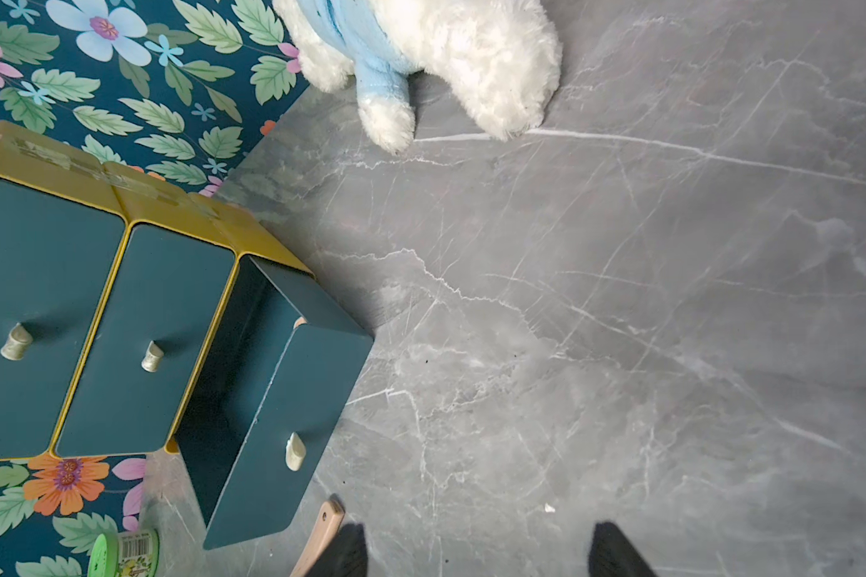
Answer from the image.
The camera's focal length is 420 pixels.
Suppose the image is mirrored across its horizontal midline. Is the drawer at (173, 273) then left or right of centre?
left

Assuming grippers parked at each side edge of the image and the closer one picks things up, will the right gripper pick up the drawer at (173, 273)?
no

